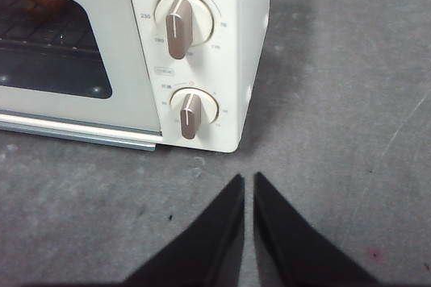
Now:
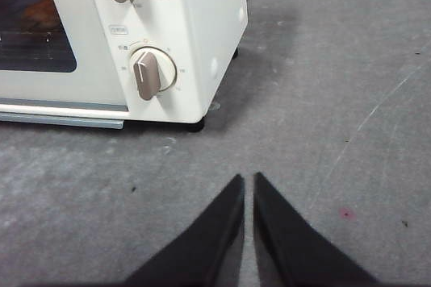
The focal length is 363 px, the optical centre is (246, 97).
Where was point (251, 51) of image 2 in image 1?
[269, 51]
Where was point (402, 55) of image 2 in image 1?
[419, 68]
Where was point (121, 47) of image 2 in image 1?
[164, 86]
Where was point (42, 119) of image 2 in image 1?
[69, 136]
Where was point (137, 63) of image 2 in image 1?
[184, 109]
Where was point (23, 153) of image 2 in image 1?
[51, 169]
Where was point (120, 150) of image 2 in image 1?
[150, 170]
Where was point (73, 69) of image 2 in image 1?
[108, 96]
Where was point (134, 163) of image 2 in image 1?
[167, 187]
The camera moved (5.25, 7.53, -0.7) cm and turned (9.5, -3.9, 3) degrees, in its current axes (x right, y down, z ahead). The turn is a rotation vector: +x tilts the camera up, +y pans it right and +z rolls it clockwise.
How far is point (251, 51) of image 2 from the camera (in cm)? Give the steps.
Same point in image 1: (269, 51)
Lens distortion: small
With the camera's turn undone = (269, 51) rotated by (-9.5, 3.9, -3) degrees = (293, 110)
Shift in y = 110 − 51 = 59 px
Pixels from centre = 110 − 97 = 13 px
Depth = (focal length × move down − pixels from centre × move ahead) / shift = (363 × 7.53 − 13 × (-0.7)) / 59 = (2733.39 − (-9.1)) / 59 = 2742.49 / 59 = 46.5 cm
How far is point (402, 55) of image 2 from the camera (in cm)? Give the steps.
Same point in image 1: (419, 68)
Lens distortion: small
With the camera's turn undone = (419, 68) rotated by (-9.5, 3.9, -3) degrees = (450, 118)
Shift in y = 118 − 55 = 63 px
Pixels from centre = 118 − 97 = 21 px
Depth = (focal length × move down − pixels from centre × move ahead) / shift = (363 × 7.53 − 21 × (-0.7)) / 63 = (2733.39 − (-14.7)) / 63 = 2748.09 / 63 = 43.6 cm
